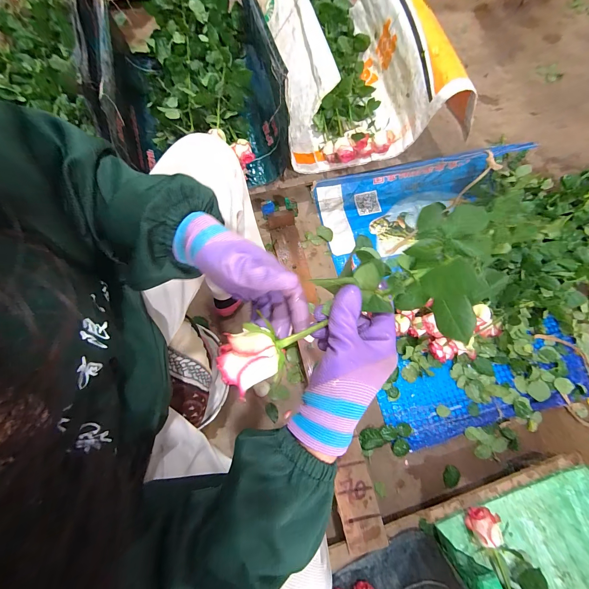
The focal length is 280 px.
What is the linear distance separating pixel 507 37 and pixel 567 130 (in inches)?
20.07

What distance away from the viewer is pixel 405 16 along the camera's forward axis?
2.458 feet

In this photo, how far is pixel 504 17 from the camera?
1.205 metres

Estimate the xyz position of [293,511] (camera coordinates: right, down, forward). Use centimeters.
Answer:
(-0.1, 17.0, 22.1)

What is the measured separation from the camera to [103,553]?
0.774 ft

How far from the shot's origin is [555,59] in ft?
3.809

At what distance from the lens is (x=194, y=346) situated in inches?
23.56

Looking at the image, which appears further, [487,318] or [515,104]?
[515,104]

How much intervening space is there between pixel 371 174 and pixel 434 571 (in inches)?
35.97

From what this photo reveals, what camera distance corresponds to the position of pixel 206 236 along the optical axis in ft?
0.926

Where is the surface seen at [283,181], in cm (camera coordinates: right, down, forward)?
(-3.2, -33.5, 83.3)

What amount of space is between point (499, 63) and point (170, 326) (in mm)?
1569

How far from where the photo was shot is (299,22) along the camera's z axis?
701 mm

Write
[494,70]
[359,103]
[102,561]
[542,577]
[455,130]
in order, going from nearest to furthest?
[102,561], [542,577], [359,103], [455,130], [494,70]

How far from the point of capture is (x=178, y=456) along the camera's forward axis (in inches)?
16.00

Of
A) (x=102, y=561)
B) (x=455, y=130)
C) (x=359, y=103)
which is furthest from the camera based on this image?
(x=455, y=130)

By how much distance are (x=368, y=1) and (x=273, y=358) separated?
121.5cm

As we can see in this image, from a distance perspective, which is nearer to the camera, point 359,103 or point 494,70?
point 359,103

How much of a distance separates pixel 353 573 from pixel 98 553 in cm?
55.9

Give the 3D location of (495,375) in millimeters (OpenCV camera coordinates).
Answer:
(544, 220, 762)

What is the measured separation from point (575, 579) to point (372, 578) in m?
0.404

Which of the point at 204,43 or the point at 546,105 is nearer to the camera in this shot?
the point at 204,43

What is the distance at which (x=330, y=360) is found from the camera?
0.247 m
